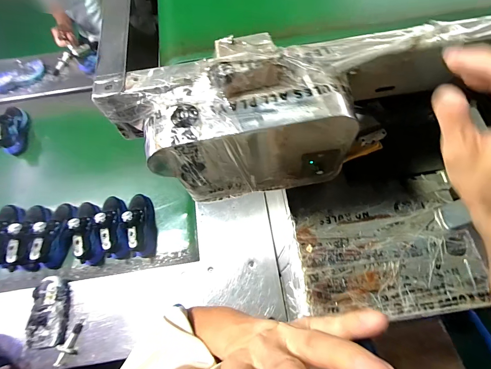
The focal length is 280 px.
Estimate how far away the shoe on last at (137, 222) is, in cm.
92.9
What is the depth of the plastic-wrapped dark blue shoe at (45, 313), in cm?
83.1
